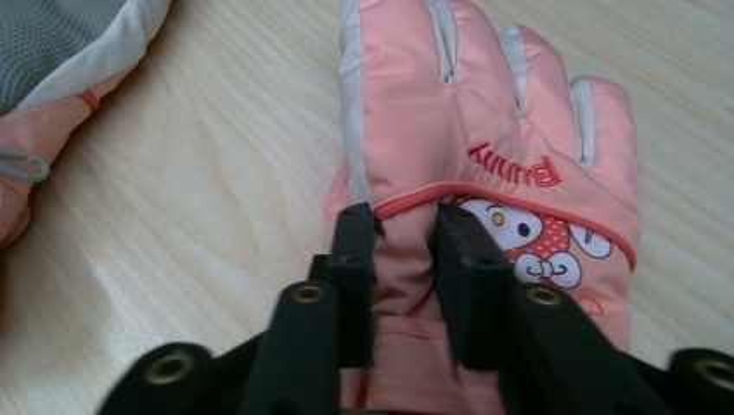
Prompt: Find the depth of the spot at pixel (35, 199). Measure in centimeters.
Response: 13.8

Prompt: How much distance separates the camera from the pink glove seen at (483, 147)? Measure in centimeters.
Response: 9.9

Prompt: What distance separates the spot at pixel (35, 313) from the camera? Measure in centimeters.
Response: 12.2

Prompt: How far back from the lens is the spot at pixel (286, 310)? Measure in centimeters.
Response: 6.4

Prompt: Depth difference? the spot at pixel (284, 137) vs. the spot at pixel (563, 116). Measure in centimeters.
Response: 4.0

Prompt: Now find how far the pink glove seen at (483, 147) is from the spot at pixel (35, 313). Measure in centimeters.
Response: 15.0

